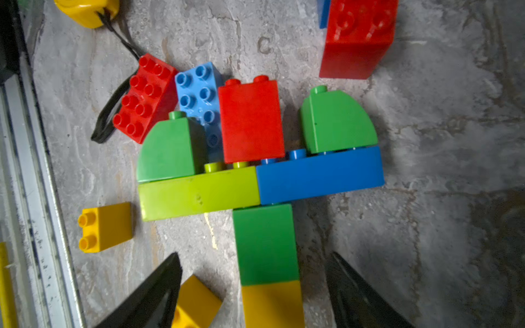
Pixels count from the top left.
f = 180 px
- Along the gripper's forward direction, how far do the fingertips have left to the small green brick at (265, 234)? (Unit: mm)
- 9 mm
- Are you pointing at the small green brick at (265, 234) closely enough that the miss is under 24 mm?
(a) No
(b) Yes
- b
